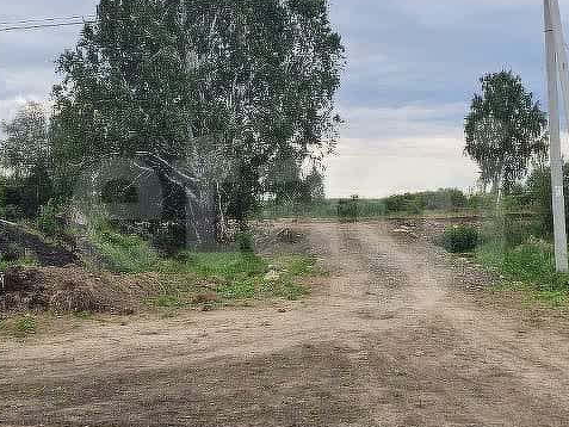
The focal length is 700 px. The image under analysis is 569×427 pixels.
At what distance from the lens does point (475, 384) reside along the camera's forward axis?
681cm

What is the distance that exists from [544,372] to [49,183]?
21149 millimetres

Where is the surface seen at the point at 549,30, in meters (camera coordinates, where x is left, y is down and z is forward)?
(-5.71, -3.95, 14.97)

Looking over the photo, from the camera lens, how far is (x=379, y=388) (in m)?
6.63

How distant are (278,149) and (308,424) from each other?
17.4 metres

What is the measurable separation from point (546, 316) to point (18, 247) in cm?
965

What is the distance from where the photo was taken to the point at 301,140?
2269 cm

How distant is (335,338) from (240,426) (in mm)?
3909

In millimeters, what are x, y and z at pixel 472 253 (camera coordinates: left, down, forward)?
(-6230, 1318, 22977)

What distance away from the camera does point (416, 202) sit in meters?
38.3

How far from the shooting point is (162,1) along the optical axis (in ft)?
70.2

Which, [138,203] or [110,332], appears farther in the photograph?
[138,203]

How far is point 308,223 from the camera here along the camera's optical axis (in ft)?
106

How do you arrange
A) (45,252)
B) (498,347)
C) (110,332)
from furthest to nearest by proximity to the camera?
1. (45,252)
2. (110,332)
3. (498,347)

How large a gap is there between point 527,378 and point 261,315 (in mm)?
5496

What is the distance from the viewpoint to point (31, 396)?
6.68 m

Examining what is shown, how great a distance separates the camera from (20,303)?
12.0 metres

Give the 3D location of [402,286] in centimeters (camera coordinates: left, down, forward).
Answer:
(-267, 166, 1572)

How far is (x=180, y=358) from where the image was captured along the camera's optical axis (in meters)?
8.36

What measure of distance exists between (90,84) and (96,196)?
3536 mm

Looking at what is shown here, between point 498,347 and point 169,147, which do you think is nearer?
point 498,347

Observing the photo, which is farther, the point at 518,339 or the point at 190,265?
the point at 190,265

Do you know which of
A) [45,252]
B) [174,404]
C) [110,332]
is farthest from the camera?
[45,252]
